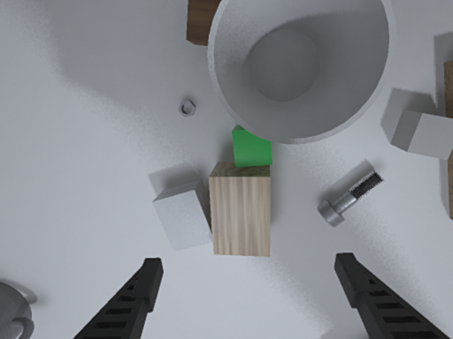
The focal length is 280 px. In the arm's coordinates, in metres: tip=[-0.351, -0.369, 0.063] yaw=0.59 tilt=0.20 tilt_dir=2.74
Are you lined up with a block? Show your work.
Block: pixel (241, 209)
Where the gripper would land: (253, 203)
Error right in the image ≈ -0.011 m
Error up in the image ≈ -0.005 m
Image right, in the arm's axes = (cos(yaw), sin(yaw)) = (cos(0.59), sin(0.59)) = (0.831, 0.556)
Image up, in the arm's axes = (-sin(yaw), cos(yaw)) = (-0.556, 0.831)
Move = error right * image right + error up * image up = -0.011 * (0.831, 0.556) + (-0.005) * (-0.556, 0.831) = (-0.006, -0.010) m
Goal = tip + move = (-0.351, -0.369) + (-0.006, -0.010) = (-0.357, -0.379) m
Length of the move = sqrt((-0.006)^2 + (-0.010)^2) = 0.012 m
Lined up (within 0.02 m)? 0.012 < 0.02, so yes
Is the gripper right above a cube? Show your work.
Cube: pixel (424, 134)
Where the gripper would land: (253, 203)
Error right in the image ≈ 0.120 m
Error up in the image ≈ 0.048 m
Image right, in the arm's axes = (cos(yaw), sin(yaw)) = (cos(0.59), sin(0.59)) = (0.831, 0.556)
Image up, in the arm's axes = (-sin(yaw), cos(yaw)) = (-0.556, 0.831)
Move = error right * image right + error up * image up = 0.120 * (0.831, 0.556) + 0.048 * (-0.556, 0.831) = (0.073, 0.107) m
Goal = tip + move = (-0.351, -0.369) + (0.073, 0.107) = (-0.278, -0.262) m
Length of the move = sqrt(0.073^2 + 0.107^2) = 0.130 m
Lined up (within 0.02 m)? 0.130 >= 0.02, so no
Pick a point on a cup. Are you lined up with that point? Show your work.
Cup: pixel (300, 64)
Where the gripper would land: (253, 203)
Error right in the image ≈ 0.037 m
Error up in the image ≈ 0.102 m
Image right, in the arm's axes = (cos(yaw), sin(yaw)) = (cos(0.59), sin(0.59)) = (0.831, 0.556)
Image up, in the arm's axes = (-sin(yaw), cos(yaw)) = (-0.556, 0.831)
Move = error right * image right + error up * image up = 0.037 * (0.831, 0.556) + 0.102 * (-0.556, 0.831) = (-0.026, 0.105) m
Goal = tip + move = (-0.351, -0.369) + (-0.026, 0.105) = (-0.377, -0.264) m
Length of the move = sqrt((-0.026)^2 + 0.105^2) = 0.108 m
Lined up (within 0.02 m)? 0.108 >= 0.02, so no
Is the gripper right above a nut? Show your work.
Nut: pixel (182, 109)
Where the gripper would land: (253, 203)
Error right in the image ≈ -0.061 m
Error up in the image ≈ 0.070 m
Image right, in the arm's axes = (cos(yaw), sin(yaw)) = (cos(0.59), sin(0.59)) = (0.831, 0.556)
Image up, in the arm's axes = (-sin(yaw), cos(yaw)) = (-0.556, 0.831)
Move = error right * image right + error up * image up = -0.061 * (0.831, 0.556) + 0.070 * (-0.556, 0.831) = (-0.090, 0.024) m
Goal = tip + move = (-0.351, -0.369) + (-0.090, 0.024) = (-0.441, -0.345) m
Length of the move = sqrt((-0.090)^2 + 0.024^2) = 0.093 m
Lined up (within 0.02 m)? 0.093 >= 0.02, so no
